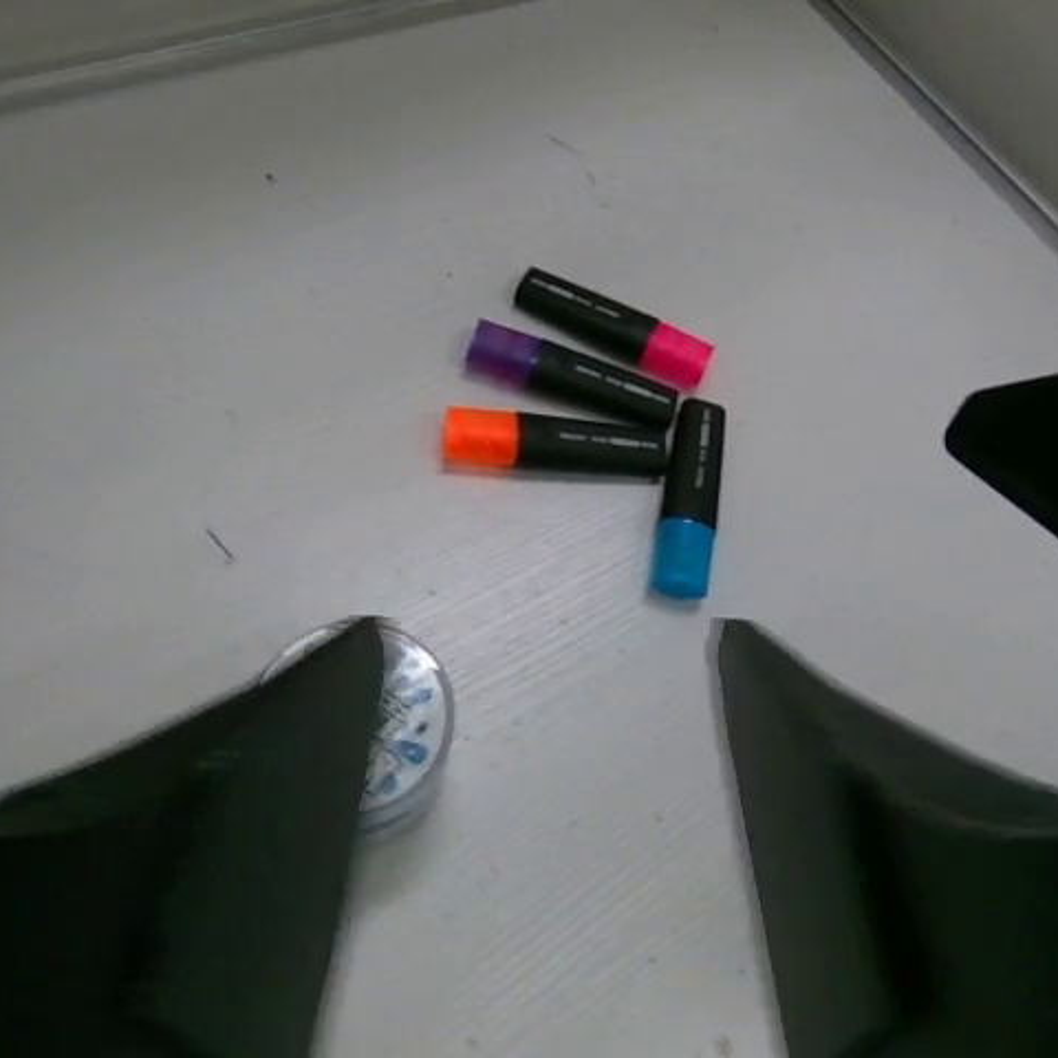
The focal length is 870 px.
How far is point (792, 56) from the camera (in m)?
0.591
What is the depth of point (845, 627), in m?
0.403
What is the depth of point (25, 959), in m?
0.057
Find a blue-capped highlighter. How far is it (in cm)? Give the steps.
Position in the image: (697, 450)
Endpoints: (664, 496), (716, 502)
Size in pixels = √((716 − 664)² + (502 − 496)²) = 52 px
Real size ≈ 2.4 cm
Depth = focal length × real size / size in pixels = 870 × 2.4 / 52 = 40.2 cm
